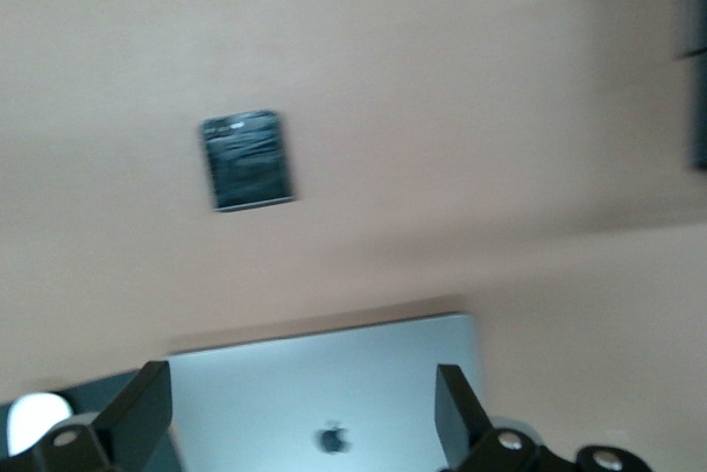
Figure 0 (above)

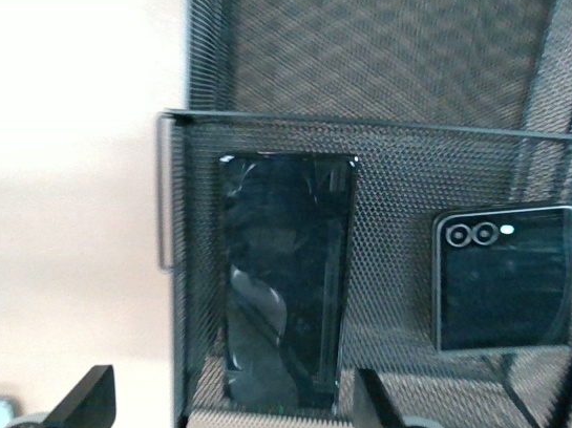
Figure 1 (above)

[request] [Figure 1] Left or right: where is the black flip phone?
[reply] Right
